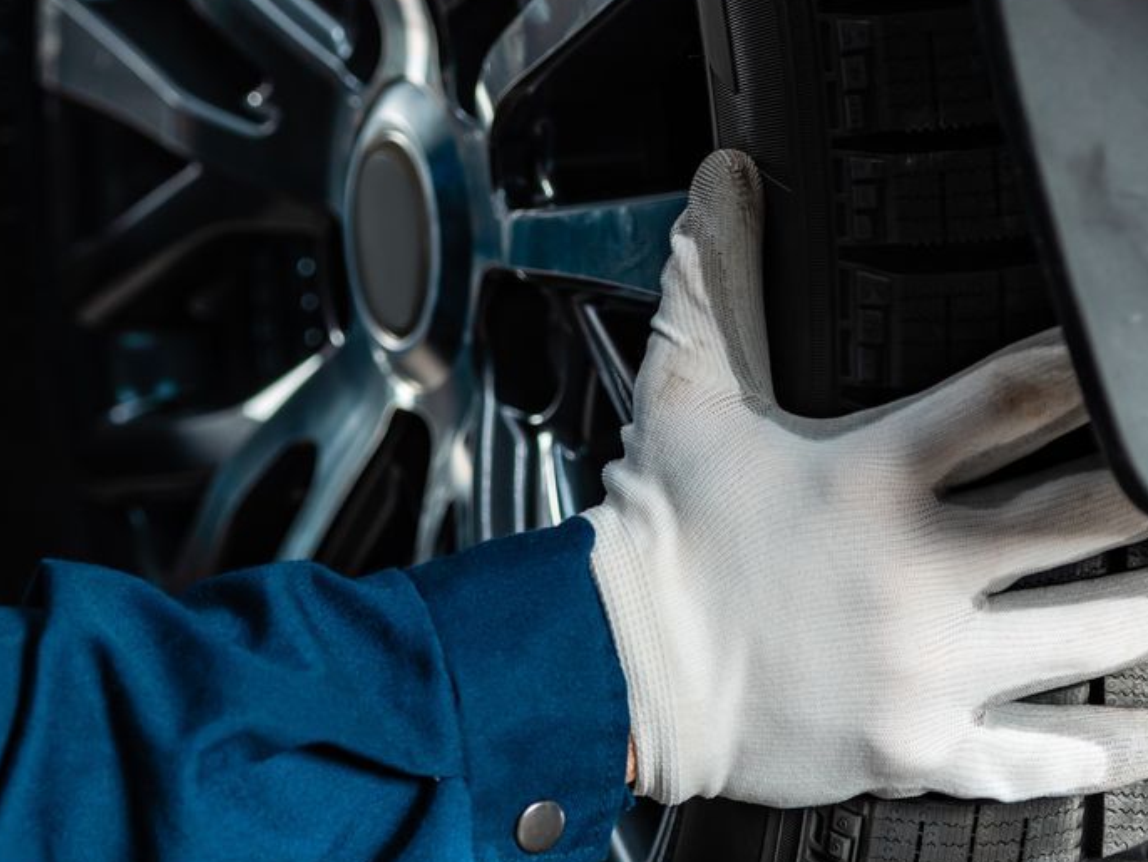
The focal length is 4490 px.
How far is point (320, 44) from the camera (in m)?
1.57
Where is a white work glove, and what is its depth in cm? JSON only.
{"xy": [869, 566], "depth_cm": 118.7}
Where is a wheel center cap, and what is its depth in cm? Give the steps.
Position in the image: (394, 235)
Edge pixels: (390, 131), (397, 337)
Size in the image = sqrt((397 - 390)^2 + (337 - 131)^2) = 206 px
Physical size ≈ 6.8 cm
Distance from the camera = focal length * physical size / size in the image = 4490 * 6.8 / 206 = 148.2 cm
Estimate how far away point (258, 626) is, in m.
1.19
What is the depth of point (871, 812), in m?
1.23
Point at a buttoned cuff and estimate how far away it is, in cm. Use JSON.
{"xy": [533, 700], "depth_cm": 120.3}
